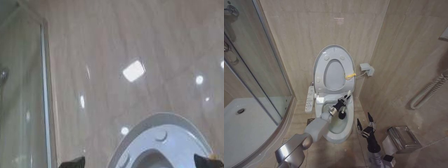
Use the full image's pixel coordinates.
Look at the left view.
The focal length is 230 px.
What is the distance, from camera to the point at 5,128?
114.1cm

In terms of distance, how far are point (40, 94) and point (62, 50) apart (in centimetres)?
26.0

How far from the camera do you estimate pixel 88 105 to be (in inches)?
48.92

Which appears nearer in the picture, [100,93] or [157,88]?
[157,88]

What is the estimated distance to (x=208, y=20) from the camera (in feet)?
3.25

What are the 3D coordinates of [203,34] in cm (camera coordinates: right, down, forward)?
(40.6, -16.2, 97.8)

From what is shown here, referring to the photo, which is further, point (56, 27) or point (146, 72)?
point (56, 27)

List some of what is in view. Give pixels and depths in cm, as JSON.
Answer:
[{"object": "lid", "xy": [175, 125], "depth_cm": 62.9}]

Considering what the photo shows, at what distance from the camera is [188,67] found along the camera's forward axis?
3.175ft

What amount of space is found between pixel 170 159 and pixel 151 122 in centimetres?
12.7

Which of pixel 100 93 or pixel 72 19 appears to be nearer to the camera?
pixel 100 93

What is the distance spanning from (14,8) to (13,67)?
1.093 feet

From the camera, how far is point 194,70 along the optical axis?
0.95 meters

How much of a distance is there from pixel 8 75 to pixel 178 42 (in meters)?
0.91

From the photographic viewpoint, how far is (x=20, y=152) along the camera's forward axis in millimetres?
1171

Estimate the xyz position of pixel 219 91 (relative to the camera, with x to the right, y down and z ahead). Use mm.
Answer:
(415, 20, 847)

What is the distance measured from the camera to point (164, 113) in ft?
2.17

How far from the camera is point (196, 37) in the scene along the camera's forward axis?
99.4 centimetres
